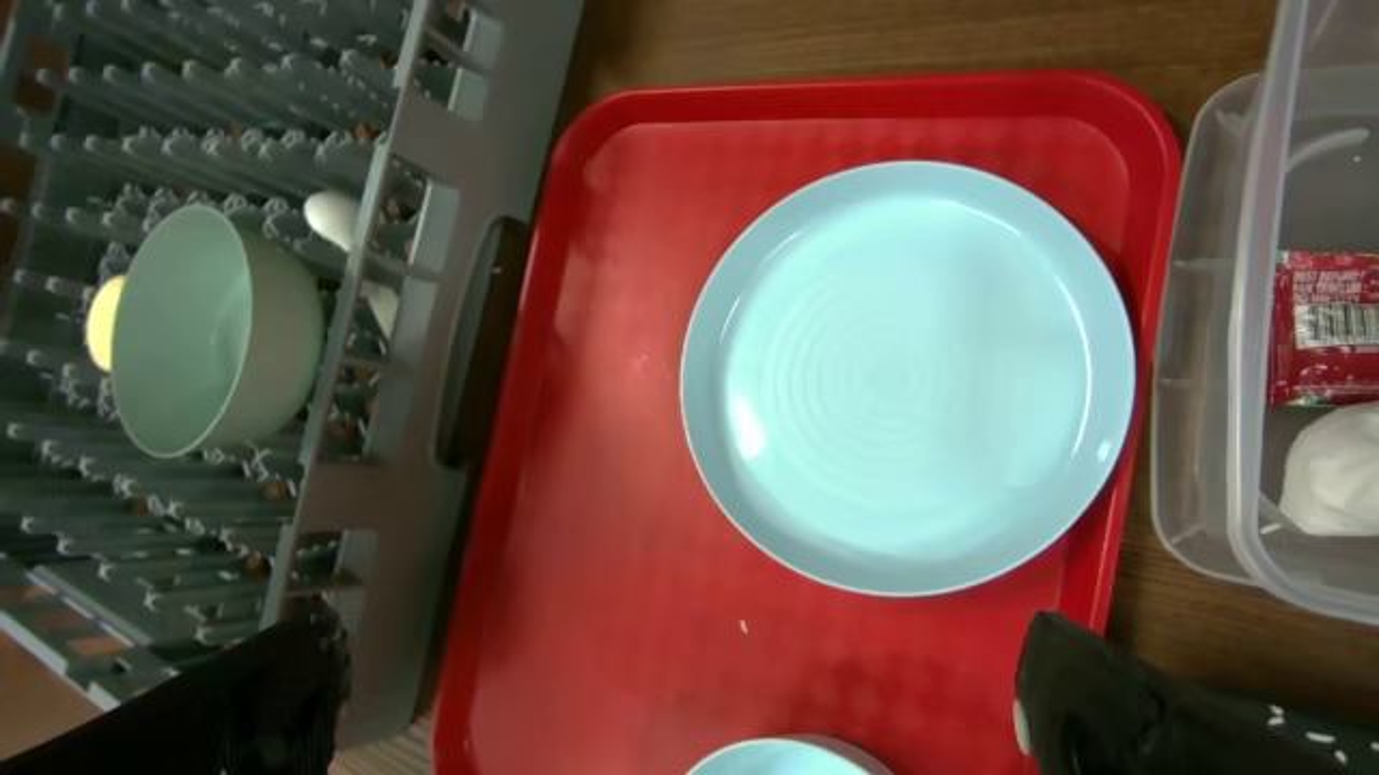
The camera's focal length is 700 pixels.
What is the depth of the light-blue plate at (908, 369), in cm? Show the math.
True span: about 18.6 cm
Edge pixels: (681, 378), (1134, 378)
Span in the image = 1134 - 681 = 453 px
Distance = focal length * true span / span in the image = 700 * 18.6 / 453 = 28.7 cm
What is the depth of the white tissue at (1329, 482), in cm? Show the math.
True span: about 3.8 cm
Edge pixels: (1329, 414), (1329, 534)
Span in the image = 534 - 414 = 120 px
Distance = focal length * true span / span in the image = 700 * 3.8 / 120 = 22.2 cm
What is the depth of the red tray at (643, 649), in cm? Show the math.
True span: about 29.7 cm
Edge pixels: (506, 387), (1131, 474)
Span in the image = sqrt((1131 - 506)^2 + (474 - 387)^2) = 631 px
Distance = focal length * true span / span in the image = 700 * 29.7 / 631 = 32.9 cm
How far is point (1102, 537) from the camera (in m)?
0.26
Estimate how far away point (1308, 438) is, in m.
0.22
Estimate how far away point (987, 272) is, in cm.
29.7
